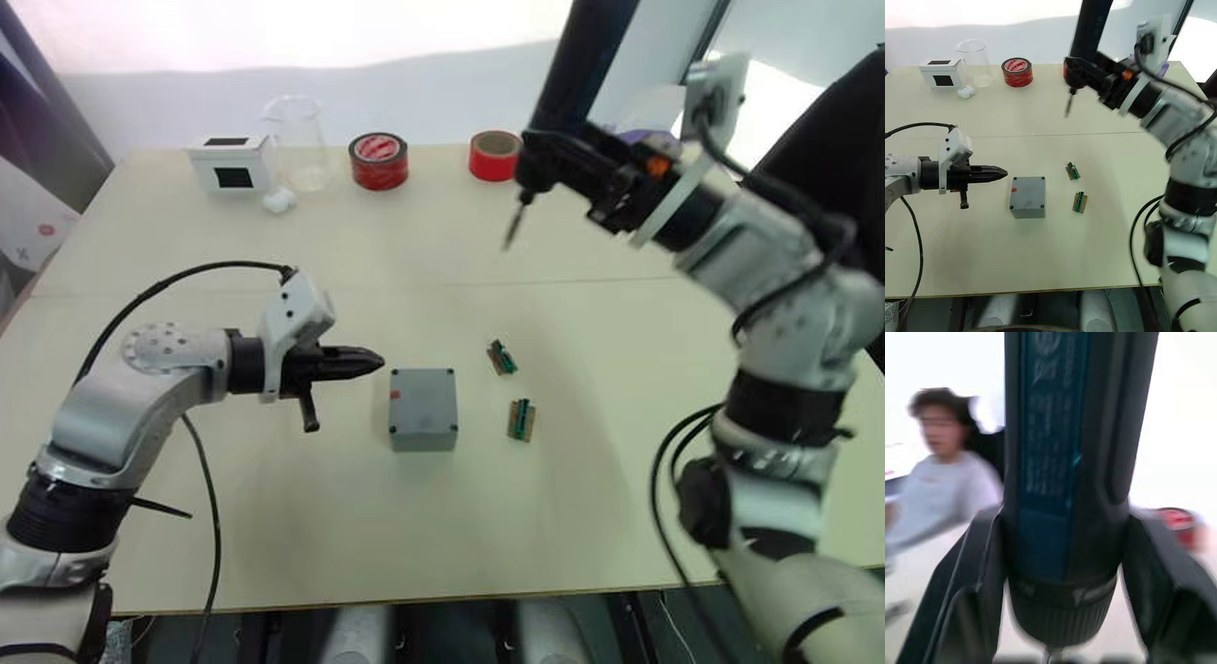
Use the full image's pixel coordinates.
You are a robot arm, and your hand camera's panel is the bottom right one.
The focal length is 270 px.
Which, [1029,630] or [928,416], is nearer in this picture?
[1029,630]

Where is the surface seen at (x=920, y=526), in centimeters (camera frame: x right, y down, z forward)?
(-43.6, 9.4, 88.7)

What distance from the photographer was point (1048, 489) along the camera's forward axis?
6.7 cm

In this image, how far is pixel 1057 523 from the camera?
0.227 feet

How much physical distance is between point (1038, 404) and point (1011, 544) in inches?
1.56

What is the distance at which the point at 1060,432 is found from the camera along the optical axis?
0.061 metres

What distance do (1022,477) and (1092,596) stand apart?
0.136 feet

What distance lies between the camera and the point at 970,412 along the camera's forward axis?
2.967ft

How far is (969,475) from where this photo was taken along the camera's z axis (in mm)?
912

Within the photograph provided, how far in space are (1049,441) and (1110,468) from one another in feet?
0.052

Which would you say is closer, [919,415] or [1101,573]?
[1101,573]

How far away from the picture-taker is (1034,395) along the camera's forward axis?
6.1cm

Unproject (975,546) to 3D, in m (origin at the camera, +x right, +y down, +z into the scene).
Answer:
(-0.019, 0.012, 0.066)

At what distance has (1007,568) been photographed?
0.085m

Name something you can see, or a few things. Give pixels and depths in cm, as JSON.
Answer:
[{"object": "person", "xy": [936, 469], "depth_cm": 91.1}]

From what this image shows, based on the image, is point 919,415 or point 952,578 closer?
point 952,578

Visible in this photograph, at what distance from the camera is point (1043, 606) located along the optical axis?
0.081 meters

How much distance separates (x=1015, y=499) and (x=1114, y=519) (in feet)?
0.088
